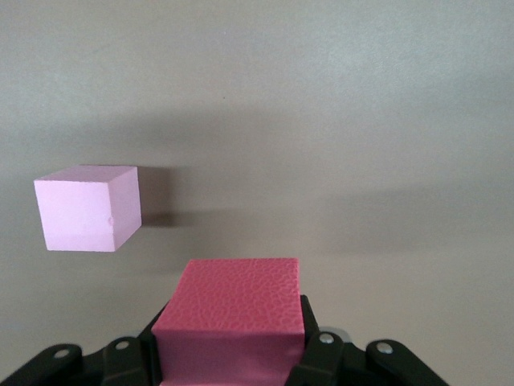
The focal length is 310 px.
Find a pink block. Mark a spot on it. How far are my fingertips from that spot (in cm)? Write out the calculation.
Where the fingertips would meet: pixel (238, 307), depth ≈ 16.4 cm
Pink block: pixel (229, 329), depth ≈ 12.2 cm
Ahead = object depth - fingertip depth = 12.2 - 16.4 = -4.2 cm
Right of the fingertips ≈ -0.1 cm
Down from the fingertips ≈ -0.6 cm
Total distance = √(ahead² + right² + down²) = √((-4.2)² + (-0.1)² + (-0.6)²) = 4.2 cm
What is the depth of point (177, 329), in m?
0.12
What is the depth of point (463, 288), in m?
0.33
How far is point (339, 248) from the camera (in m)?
0.32
